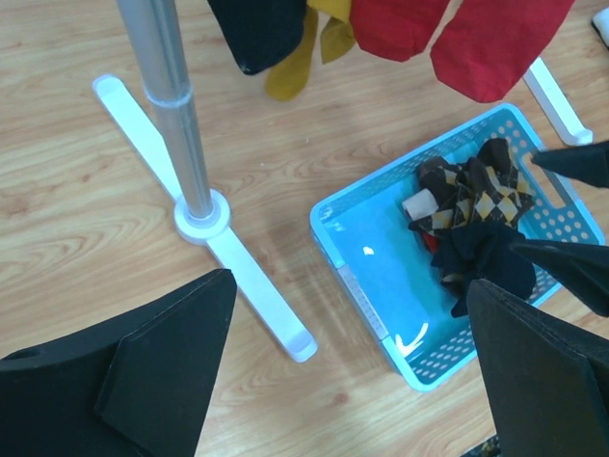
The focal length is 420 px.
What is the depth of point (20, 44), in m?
0.456
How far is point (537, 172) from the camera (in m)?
0.532
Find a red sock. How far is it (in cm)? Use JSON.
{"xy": [393, 18], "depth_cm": 32.7}
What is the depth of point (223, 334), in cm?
13.9
